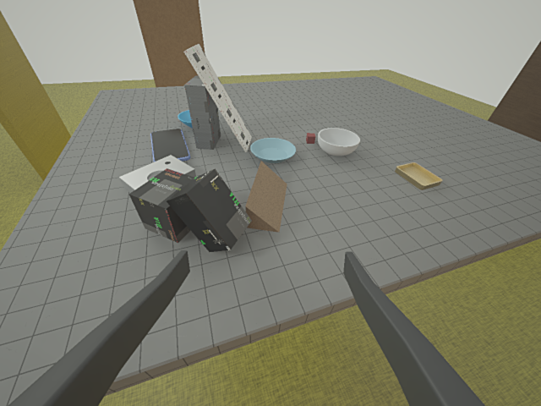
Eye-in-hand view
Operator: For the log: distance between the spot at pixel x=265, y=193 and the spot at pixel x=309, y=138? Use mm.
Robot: About 238mm
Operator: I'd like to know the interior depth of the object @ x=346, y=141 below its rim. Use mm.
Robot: About 27mm
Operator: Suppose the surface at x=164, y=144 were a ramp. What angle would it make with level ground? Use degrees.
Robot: About 0°
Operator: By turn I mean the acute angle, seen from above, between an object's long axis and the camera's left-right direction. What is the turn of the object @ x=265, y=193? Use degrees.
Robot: About 81°
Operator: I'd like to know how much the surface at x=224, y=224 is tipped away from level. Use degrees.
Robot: About 54°
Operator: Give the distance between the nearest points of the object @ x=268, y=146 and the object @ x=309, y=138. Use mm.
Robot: About 54mm
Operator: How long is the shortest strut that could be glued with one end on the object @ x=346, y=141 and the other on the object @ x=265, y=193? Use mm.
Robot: About 126mm
